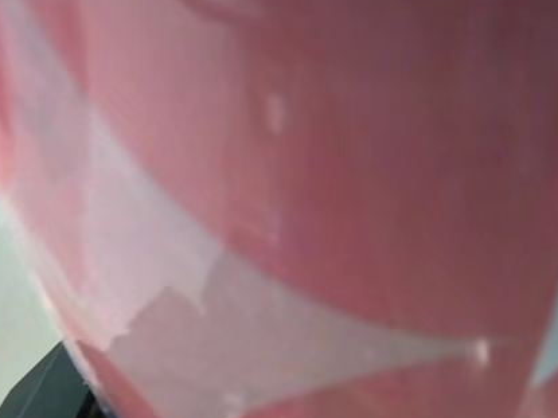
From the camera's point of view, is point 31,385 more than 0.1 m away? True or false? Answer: false
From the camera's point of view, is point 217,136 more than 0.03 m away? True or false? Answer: true
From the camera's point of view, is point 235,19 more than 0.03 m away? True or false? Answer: true
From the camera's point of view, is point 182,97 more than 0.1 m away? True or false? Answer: false
